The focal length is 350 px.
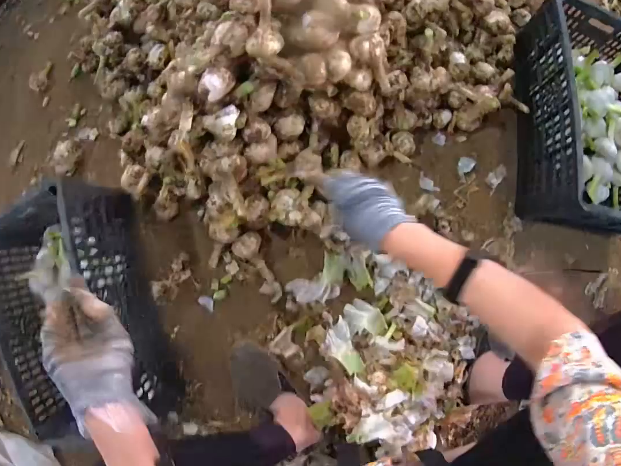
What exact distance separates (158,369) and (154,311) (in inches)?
5.03

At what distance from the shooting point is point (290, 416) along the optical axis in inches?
21.63

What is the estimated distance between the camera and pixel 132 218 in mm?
656

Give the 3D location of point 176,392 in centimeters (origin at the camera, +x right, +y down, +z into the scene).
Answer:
(-29.1, 33.1, 65.5)

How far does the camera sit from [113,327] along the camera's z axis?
30.2cm

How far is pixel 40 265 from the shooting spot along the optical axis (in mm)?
558

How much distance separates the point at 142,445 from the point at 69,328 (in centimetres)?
14.3

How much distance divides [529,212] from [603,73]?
0.384 metres

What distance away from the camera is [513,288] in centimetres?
29.0

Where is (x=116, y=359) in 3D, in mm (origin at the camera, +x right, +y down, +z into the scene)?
(-177, 109, 268)

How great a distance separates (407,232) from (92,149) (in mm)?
727

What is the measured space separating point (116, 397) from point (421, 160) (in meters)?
0.623

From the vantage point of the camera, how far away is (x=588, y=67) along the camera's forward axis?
20.98 inches

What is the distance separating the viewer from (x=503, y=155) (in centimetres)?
64.1

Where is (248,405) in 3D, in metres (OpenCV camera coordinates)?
(-0.129, 0.338, 0.634)

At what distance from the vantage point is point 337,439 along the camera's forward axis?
60.9 cm

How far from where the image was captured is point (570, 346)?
23.6 centimetres
